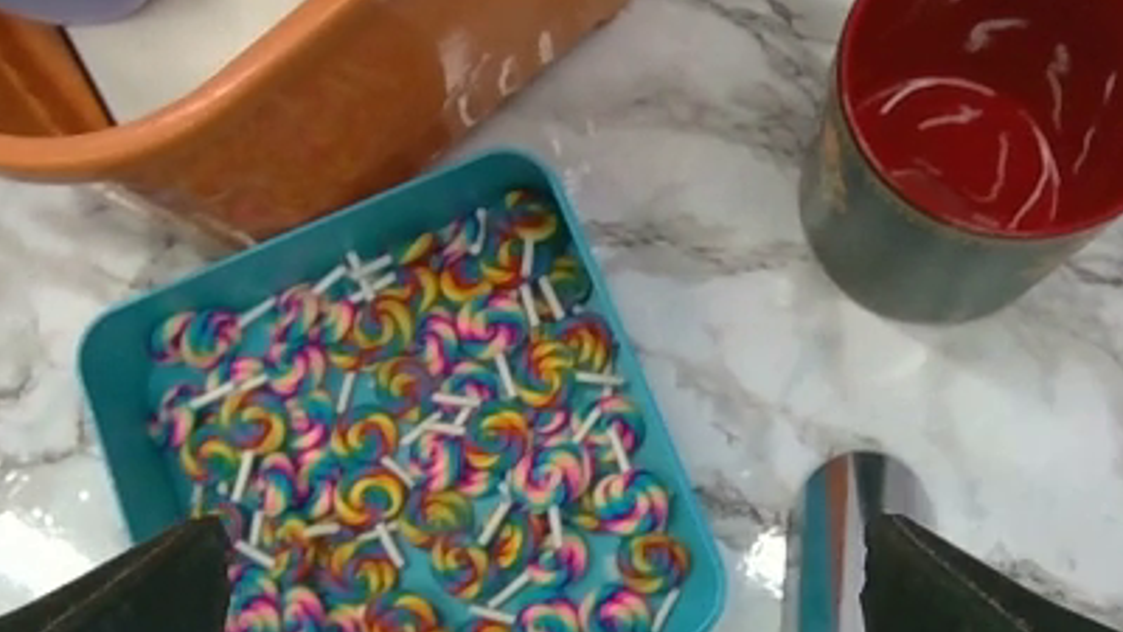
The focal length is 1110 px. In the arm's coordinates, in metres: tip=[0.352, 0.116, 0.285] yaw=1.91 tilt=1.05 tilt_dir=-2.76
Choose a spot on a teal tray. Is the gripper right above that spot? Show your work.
Teal tray: at (113, 349)
Going straight down, the gripper lands at: (630, 578)
Offset right in the image ~ -0.187 m
Offset up in the image ~ 0.085 m
Image right, in the arm's axes = (cos(yaw), sin(yaw)) = (cos(1.91), sin(1.91)) = (-0.333, 0.943)
Image up, in the arm's axes = (-sin(yaw), cos(yaw)) = (-0.943, -0.333)
Move = offset right * image right + offset up * image up = -0.187 * (-0.333, 0.943) + 0.085 * (-0.943, -0.333) = (-0.018, -0.205) m
Goal = tip + move = (0.352, 0.116) + (-0.018, -0.205) = (0.334, -0.089) m
Length of the move = sqrt((-0.018)**2 + (-0.205)**2) = 0.206 m
Lined up (within 0.02 m)? 0.206 >= 0.02, so no
